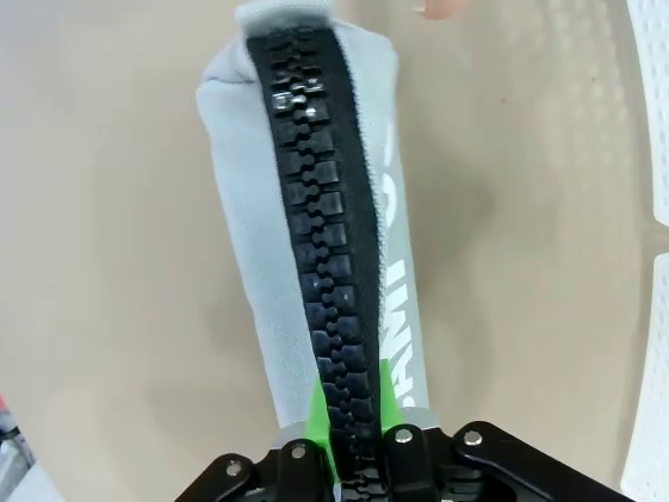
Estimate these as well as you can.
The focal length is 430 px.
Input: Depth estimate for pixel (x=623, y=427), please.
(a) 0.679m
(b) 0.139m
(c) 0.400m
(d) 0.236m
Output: d
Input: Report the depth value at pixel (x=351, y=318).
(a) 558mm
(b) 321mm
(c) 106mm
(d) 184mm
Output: c
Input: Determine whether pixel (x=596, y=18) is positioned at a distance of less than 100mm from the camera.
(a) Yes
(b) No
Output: b
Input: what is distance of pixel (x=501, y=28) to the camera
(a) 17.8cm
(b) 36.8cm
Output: a
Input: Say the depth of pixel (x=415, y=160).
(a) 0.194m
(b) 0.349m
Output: a
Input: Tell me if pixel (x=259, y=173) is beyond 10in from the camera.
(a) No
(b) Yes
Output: a
